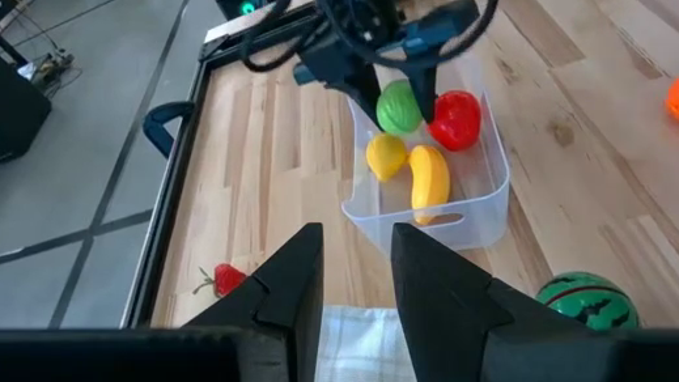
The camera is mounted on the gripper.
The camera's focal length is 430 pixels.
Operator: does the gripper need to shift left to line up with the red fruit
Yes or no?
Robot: No
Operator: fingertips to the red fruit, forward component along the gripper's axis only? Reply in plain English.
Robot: The red fruit is 32.1 cm ahead.
